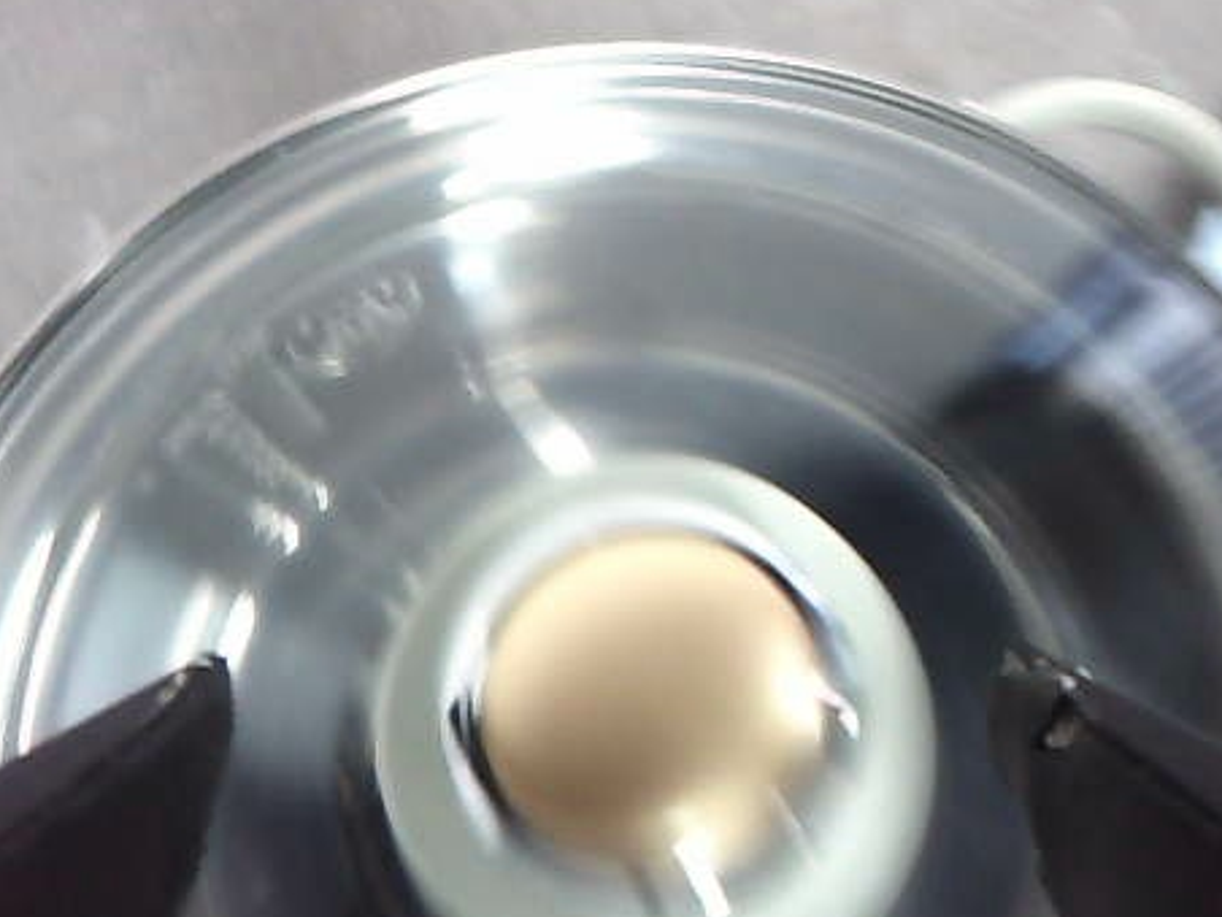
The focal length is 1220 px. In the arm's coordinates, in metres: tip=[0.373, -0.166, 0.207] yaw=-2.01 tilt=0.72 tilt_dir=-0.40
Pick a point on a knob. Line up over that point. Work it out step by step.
Knob: at (652, 693)
Where the gripper would land: (621, 705)
Offset right in the image ~ 0.004 m
Offset up in the image ~ 0.002 m
Image right, in the arm's axes = (cos(yaw), sin(yaw)) = (cos(-2.01), sin(-2.01)) = (-0.425, -0.905)
Image up, in the arm's axes = (-sin(yaw), cos(yaw)) = (0.905, -0.425)
Move = offset right * image right + offset up * image up = 0.004 * (-0.425, -0.905) + 0.002 * (0.905, -0.425) = (0.000, -0.004) m
Goal = tip + move = (0.373, -0.166) + (0.000, -0.004) = (0.373, -0.170) m
Distance to move = sqrt(0.000**2 + (-0.004)**2) = 0.004 m
Lined up already (within 0.02 m)? 0.004 < 0.02, so yes
